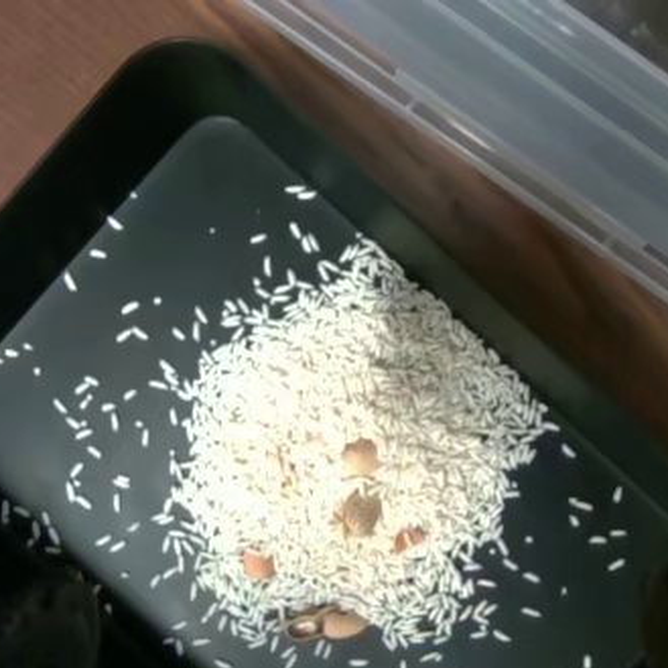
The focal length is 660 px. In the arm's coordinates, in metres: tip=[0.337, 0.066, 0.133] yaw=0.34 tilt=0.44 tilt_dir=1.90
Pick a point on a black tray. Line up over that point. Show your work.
Black tray: pixel (183, 110)
Spot straight below the gripper: (357, 456)
Offset right in the picture ≈ -0.062 m
Offset up in the picture ≈ 0.119 m
Picture right, in the arm's axes = (cos(yaw), sin(yaw)) = (cos(0.34), sin(0.34)) = (0.943, 0.333)
Picture up, in the arm's axes = (-sin(yaw), cos(yaw)) = (-0.333, 0.943)
Move = offset right · picture right + offset up · picture up = -0.062 · (0.943, 0.333) + 0.119 · (-0.333, 0.943) = (-0.098, 0.092) m
Target = tip + move = (0.337, 0.066) + (-0.098, 0.092) = (0.239, 0.158) m
Distance to move = √((-0.098)² + 0.092²) = 0.134 m
Lined up already (within 0.02 m)? 0.134 ≥ 0.02, so no
